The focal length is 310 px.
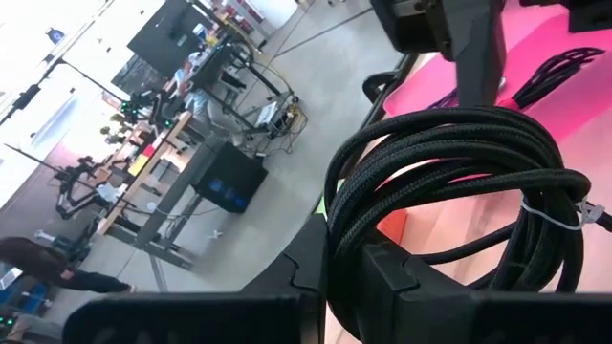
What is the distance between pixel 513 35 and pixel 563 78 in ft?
0.50

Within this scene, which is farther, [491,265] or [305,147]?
[305,147]

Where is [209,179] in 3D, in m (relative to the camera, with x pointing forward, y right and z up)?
(2.537, -0.813, -0.044)

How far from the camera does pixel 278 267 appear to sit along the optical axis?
0.07 metres

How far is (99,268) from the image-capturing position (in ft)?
12.77

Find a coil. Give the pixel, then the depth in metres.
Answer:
(449,182), 0.091 metres

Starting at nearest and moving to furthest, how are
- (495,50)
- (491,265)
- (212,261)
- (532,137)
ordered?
1. (532,137)
2. (495,50)
3. (491,265)
4. (212,261)

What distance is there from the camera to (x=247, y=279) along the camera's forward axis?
2072 millimetres

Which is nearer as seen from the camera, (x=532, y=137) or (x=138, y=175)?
(x=532, y=137)

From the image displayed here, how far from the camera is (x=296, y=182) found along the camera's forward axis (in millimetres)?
2347

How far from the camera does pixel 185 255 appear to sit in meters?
3.02

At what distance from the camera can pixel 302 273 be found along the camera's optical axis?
0.06 metres

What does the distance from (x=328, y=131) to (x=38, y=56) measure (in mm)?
3184

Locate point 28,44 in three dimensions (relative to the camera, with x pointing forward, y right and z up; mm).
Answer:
(3150, -2883, 1328)

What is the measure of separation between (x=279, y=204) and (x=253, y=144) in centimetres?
114.5

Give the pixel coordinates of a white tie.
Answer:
(592, 214)

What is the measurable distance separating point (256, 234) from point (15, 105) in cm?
247.7

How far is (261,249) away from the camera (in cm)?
216.1

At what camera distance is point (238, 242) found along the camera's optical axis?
2447 millimetres
